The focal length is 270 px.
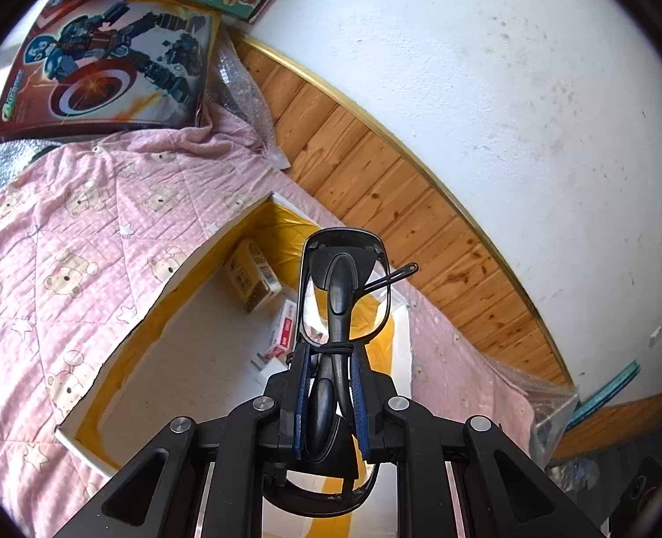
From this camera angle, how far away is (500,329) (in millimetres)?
683

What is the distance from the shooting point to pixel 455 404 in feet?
1.610

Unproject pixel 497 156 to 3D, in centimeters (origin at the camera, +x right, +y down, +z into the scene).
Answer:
(36.8, -25.2, 48.3)

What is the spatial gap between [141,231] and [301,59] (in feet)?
1.648

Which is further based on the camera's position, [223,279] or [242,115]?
[242,115]

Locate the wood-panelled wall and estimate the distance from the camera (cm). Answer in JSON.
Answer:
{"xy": [375, 165], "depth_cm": 57.0}

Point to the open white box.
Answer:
(186,279)

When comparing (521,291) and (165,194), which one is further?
(521,291)

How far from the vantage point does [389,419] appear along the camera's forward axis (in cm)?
7.3

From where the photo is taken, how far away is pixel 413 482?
4.5cm

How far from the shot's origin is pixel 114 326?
0.200m

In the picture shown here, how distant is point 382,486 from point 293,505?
14.4 centimetres

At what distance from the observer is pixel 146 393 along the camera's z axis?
0.188 meters

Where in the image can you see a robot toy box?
(111, 63)

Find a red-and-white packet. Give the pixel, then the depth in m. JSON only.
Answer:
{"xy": [285, 330], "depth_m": 0.299}

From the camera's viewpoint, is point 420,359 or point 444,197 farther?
point 444,197

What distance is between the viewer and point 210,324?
0.279 m

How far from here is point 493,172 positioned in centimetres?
50.4

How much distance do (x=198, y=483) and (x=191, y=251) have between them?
31.7 centimetres

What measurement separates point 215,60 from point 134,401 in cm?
62.5

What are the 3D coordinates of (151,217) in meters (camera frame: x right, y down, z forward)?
(-0.240, -0.072, 0.305)

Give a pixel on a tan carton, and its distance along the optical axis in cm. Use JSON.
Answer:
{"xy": [252, 279], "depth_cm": 30.9}
